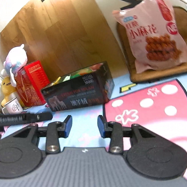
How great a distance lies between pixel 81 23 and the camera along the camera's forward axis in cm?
34.1

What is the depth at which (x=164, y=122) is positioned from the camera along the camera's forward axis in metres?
0.13

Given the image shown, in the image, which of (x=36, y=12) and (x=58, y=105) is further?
(x=36, y=12)

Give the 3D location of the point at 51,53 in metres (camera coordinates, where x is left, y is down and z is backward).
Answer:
(0.192, -0.183, -0.443)

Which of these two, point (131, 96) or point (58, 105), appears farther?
point (58, 105)

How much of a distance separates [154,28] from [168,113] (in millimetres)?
247

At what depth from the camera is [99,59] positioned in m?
0.42

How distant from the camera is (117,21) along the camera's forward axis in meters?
0.30

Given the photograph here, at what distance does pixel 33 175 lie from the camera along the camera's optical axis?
0.03 m

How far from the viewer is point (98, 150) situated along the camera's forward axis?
5.6 centimetres

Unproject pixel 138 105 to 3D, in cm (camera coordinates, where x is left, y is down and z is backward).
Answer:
(-8.7, 2.4, -19.6)

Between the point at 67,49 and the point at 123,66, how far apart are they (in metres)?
0.24

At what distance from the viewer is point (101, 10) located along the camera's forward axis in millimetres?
312

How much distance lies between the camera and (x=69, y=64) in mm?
456

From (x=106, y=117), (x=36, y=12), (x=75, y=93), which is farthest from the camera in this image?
(x=36, y=12)

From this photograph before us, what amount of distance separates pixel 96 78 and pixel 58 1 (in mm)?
394

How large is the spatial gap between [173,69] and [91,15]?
32.6cm

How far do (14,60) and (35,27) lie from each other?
0.612 ft

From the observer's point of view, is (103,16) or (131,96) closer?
(131,96)

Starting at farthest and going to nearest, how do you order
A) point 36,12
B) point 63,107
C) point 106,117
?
point 36,12 > point 63,107 > point 106,117

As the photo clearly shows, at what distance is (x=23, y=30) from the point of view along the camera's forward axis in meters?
0.41

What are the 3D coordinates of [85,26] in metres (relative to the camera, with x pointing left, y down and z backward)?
(0.027, -0.252, -0.345)

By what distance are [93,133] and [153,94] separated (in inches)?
5.70
